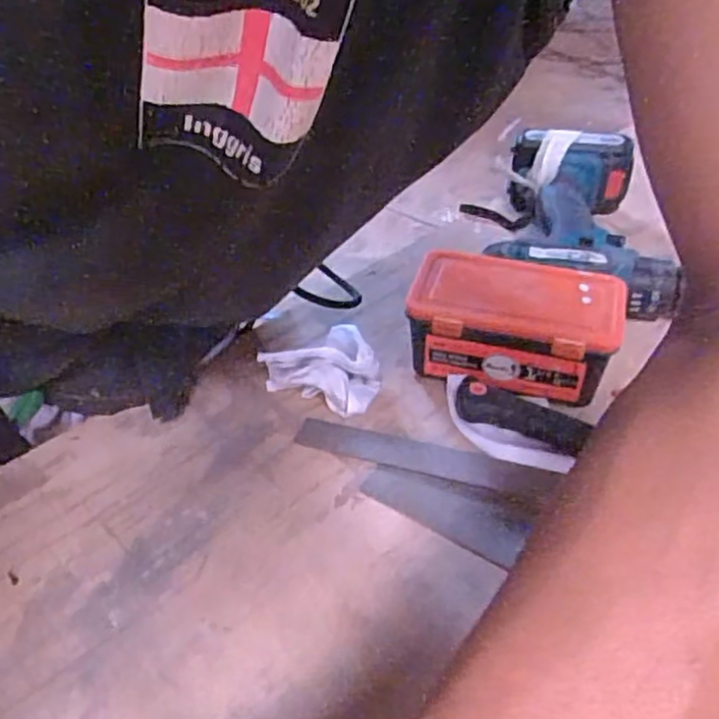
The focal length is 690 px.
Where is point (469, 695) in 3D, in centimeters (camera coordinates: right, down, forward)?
(2.8, 8.7, 17.8)

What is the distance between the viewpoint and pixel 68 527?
1.386 feet

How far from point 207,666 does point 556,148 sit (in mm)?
521

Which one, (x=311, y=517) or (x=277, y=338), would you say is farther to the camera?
(x=277, y=338)

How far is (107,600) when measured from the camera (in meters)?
0.385

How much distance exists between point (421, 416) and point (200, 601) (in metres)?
0.191

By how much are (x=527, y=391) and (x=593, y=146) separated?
28.2 centimetres

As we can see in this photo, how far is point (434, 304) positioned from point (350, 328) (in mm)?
64

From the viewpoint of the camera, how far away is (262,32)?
0.734ft

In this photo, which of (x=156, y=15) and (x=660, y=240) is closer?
(x=156, y=15)

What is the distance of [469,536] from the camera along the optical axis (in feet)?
1.339

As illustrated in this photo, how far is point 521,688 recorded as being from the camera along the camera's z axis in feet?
0.582

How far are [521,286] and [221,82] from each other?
0.309 metres

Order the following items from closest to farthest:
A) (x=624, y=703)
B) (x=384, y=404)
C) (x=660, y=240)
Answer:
(x=624, y=703) → (x=384, y=404) → (x=660, y=240)

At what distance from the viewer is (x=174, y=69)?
22.9cm

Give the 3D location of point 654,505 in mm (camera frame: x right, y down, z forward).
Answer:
(82, 41, 193)

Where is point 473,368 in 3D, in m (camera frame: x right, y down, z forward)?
(0.081, 0.007, 0.488)

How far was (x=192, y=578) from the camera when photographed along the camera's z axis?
39.4 cm

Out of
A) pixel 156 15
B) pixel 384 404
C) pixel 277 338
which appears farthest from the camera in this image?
pixel 277 338

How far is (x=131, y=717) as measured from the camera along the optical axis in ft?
1.113

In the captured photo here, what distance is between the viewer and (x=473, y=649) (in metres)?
0.187

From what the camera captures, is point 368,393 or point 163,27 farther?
point 368,393

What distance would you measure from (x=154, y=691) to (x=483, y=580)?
0.596 feet
